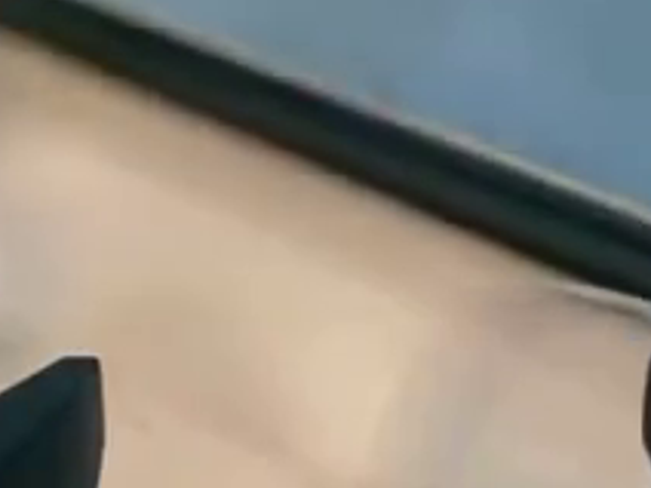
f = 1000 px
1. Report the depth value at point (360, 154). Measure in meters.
0.354 meters
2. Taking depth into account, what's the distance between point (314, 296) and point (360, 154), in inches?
2.1 inches
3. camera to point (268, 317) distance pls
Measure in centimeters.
33.4 centimeters
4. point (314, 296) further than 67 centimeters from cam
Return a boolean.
False
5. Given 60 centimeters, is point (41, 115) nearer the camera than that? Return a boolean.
True
